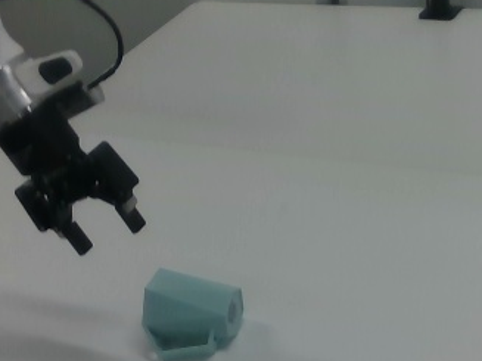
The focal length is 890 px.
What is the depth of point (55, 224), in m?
1.024
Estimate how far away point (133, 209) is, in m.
0.984
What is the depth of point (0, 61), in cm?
91.6
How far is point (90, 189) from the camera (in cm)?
96.8
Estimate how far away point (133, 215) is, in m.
0.982
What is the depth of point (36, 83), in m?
0.933
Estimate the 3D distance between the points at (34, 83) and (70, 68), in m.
0.040
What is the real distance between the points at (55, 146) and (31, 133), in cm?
2.8
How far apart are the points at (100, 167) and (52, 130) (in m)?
0.065
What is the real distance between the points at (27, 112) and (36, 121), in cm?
1.4
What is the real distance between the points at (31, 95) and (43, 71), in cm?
2.8
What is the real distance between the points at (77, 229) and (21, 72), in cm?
20.2
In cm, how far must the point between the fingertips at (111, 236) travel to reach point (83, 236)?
4.4
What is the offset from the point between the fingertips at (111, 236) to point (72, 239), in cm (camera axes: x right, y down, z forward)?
-4.6, 0.4, 1.0
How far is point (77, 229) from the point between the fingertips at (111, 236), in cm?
4.8
